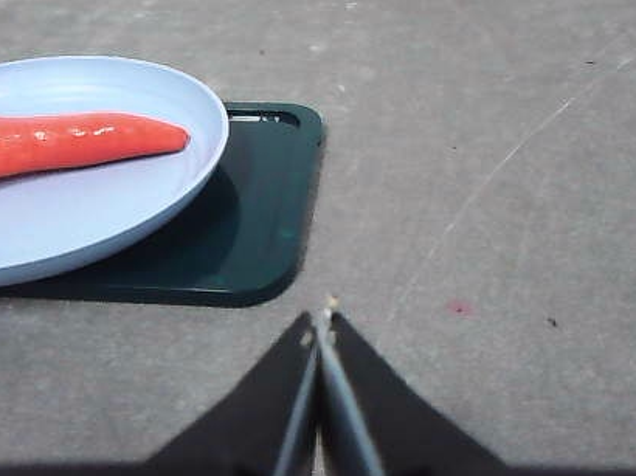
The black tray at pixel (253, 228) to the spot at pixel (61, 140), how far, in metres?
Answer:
0.107m
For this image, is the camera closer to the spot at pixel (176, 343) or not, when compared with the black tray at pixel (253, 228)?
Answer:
Yes
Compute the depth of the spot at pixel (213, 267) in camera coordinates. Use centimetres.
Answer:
30.8cm
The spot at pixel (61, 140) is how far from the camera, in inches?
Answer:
13.6in
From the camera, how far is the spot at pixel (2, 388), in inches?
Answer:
10.5in
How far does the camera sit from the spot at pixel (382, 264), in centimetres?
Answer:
31.6cm
